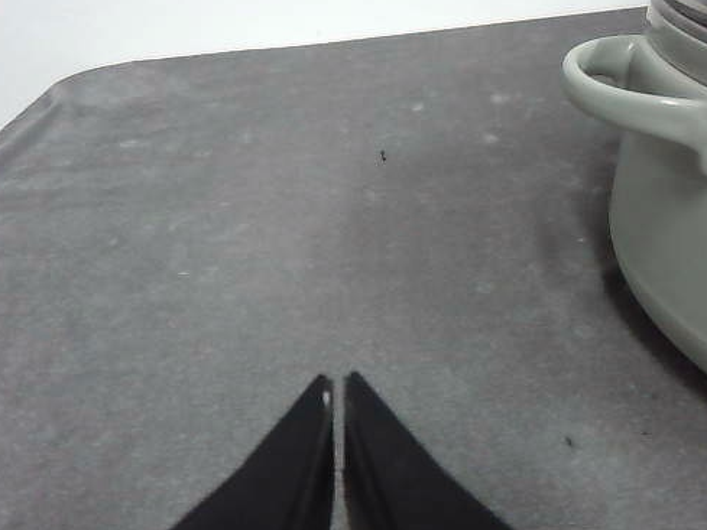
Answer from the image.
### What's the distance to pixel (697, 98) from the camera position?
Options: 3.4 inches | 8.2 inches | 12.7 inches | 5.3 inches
8.2 inches

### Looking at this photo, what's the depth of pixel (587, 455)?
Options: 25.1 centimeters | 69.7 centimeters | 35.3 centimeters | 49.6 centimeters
25.1 centimeters

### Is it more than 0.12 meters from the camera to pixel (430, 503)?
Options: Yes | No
No

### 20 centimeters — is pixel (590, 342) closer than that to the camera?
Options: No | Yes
No

